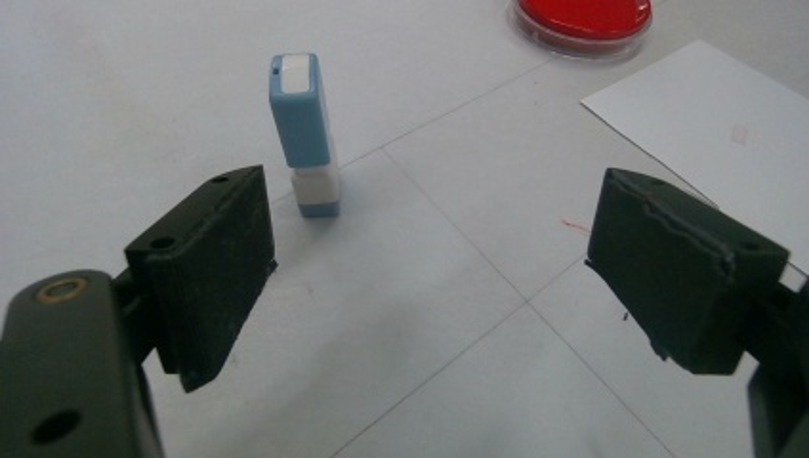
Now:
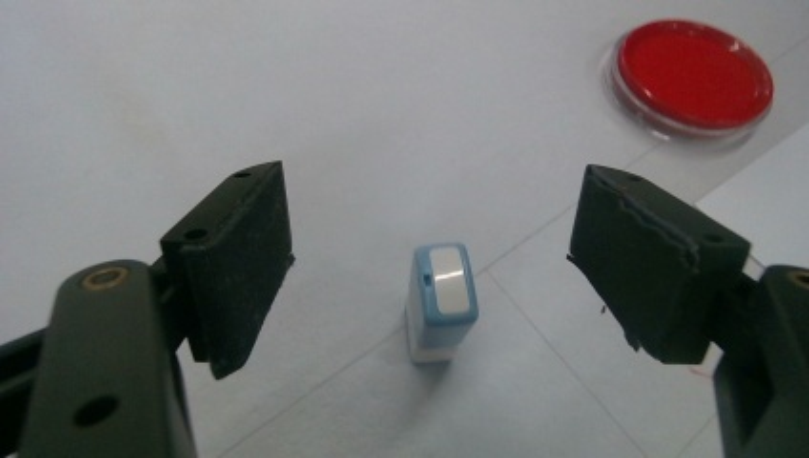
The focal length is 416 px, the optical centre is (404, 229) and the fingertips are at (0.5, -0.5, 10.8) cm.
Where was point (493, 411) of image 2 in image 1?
[374, 253]
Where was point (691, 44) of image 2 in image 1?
out of view
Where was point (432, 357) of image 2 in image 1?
[316, 199]
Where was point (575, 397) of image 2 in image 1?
[452, 243]
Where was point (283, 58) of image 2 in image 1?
out of view
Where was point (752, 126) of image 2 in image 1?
[640, 36]
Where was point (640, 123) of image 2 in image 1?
[536, 42]
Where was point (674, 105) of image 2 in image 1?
[564, 20]
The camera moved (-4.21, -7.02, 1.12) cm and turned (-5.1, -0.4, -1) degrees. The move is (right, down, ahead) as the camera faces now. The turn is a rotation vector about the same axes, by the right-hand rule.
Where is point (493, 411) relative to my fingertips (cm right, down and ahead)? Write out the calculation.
In image 1: (374, 253)
Lens distortion: small
Without the rotation = (374, 253) rotated by (5.1, 0.4, 1) degrees = (377, 215)
Disparity in y = 215 - 411 = -196 px
Pixels from centre = 215 - 229 = -14 px
Depth = (focal length * move down - pixels from centre * move ahead) / disparity = (416 * (-7.02) - (-14) * 1.12) / (-196) = (-2920.32 - (-15.68)) / (-196) = -2904.64 / (-196) = 14.8 cm
Right of the camera = (x - centre x) * depth / focal length = (493 - 404) * 14.8 / 416 = 3.2 cm
Down from the camera = (y - centre y) * depth / focal length = (411 - 229) * 14.8 / 416 = 6.5 cm
From the fingertips = (right, down, depth) - fingertips = (3.2, 6.5, 14.8) - (0.5, -0.5, 10.8) = (2.7, 7.0, 4.0) cm
Between the fingers? no
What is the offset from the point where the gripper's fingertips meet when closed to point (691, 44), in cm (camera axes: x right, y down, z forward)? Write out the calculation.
In image 1: out of view, so can't triangulate
Depth by eye ≈ 22.4 cm
Right of the camera ≈ 15.6 cm
Down from the camera ≈ -10.1 cm
From the fingertips = (right, down, depth) - fingertips = (15.6, -10.1, 22.4) - (0.5, -0.5, 10.8) = (15.1, -9.6, 11.6) cm
Between the fingers? no
